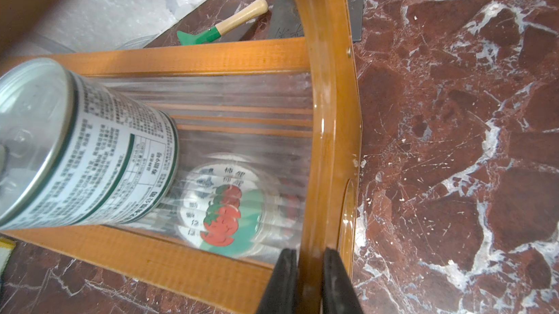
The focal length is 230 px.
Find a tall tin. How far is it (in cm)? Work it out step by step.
Position in the image: (83, 149)
Edges: (84, 78), (84, 224)
Size in the image = 224 - 78 = 146 px
Physical size ≈ 6.8 cm
Distance from the camera = focal length · physical size / size in the image = 230 · 6.8 / 146 = 10.7 cm
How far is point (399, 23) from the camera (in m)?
0.311
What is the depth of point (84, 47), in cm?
43.1
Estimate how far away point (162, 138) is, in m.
0.139
